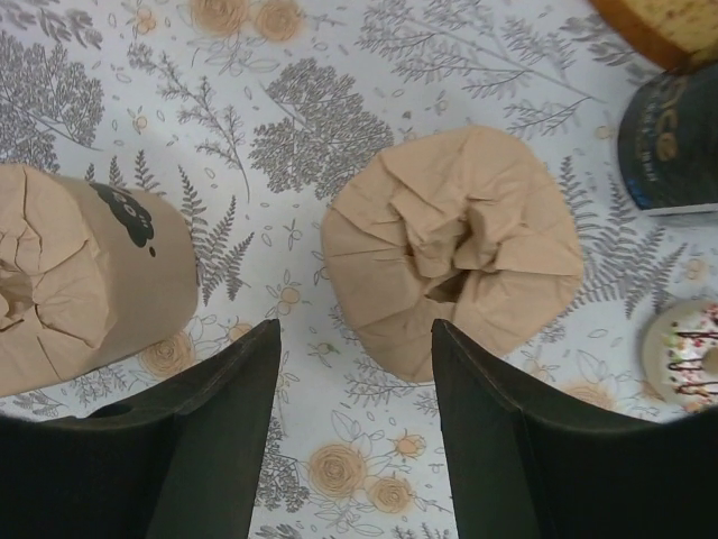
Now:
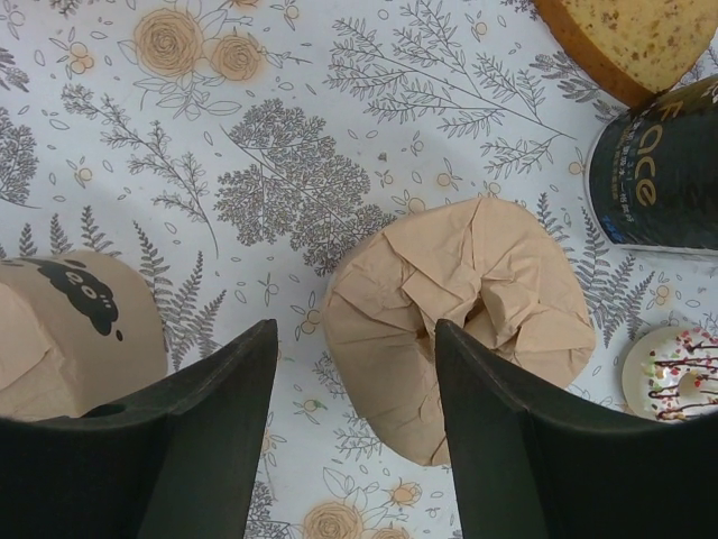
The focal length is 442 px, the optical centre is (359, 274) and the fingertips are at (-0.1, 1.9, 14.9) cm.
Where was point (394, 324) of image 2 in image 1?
[384, 238]
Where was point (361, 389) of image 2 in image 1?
[354, 303]
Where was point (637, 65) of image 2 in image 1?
[672, 24]
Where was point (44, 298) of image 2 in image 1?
[88, 200]
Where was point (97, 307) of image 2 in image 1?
[134, 222]
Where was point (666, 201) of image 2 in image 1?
[687, 154]
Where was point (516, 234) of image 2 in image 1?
[507, 160]
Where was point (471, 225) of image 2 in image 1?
[462, 149]
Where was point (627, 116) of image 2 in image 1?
[660, 77]
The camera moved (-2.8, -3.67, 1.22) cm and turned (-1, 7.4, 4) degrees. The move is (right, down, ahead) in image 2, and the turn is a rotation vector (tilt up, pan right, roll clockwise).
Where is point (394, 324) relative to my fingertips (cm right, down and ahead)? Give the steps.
In image 1: (384, 238)
Lens distortion: small
With the camera's turn undone = (384, 238) rotated by (1, -7.4, -4) degrees = (324, 230)
Disparity in y = 230 - 324 = -94 px
Pixels from centre = 230 - 274 = -44 px
Depth = (focal length * move down - pixels from centre * move ahead) / disparity = (442 * (-3.67) - (-44) * 1.22) / (-94) = (-1622.14 - (-53.68)) / (-94) = -1568.46 / (-94) = 16.7 cm
Right of the camera = (x - centre x) * depth / focal length = (394 - 359) * 16.7 / 442 = 1.3 cm
Down from the camera = (y - centre y) * depth / focal length = (324 - 274) * 16.7 / 442 = 1.9 cm
Offset = (right, down, depth) - fingertips = (1.3, 1.9, 16.7) - (-0.1, 1.9, 14.9) = (1.4, 0.0, 1.8) cm
Between the fingers? maybe
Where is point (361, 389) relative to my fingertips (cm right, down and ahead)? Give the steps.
In image 1: (354, 303)
Lens distortion: small
With the camera's turn undone = (354, 303) rotated by (1, -7.4, -4) degrees = (298, 298)
Disparity in y = 298 - 389 = -91 px
Pixels from centre = 298 - 274 = 24 px
Depth = (focal length * move down - pixels from centre * move ahead) / disparity = (442 * (-3.67) - 24 * 1.22) / (-91) = (-1622.14 - 29.28) / (-91) = -1651.42 / (-91) = 18.1 cm
Right of the camera = (x - centre x) * depth / focal length = (361 - 359) * 18.1 / 442 = 0.1 cm
Down from the camera = (y - centre y) * depth / focal length = (389 - 274) * 18.1 / 442 = 4.7 cm
Offset = (right, down, depth) - fingertips = (0.1, 4.7, 18.1) - (-0.1, 1.9, 14.9) = (0.2, 2.8, 3.2) cm
Between the fingers? no
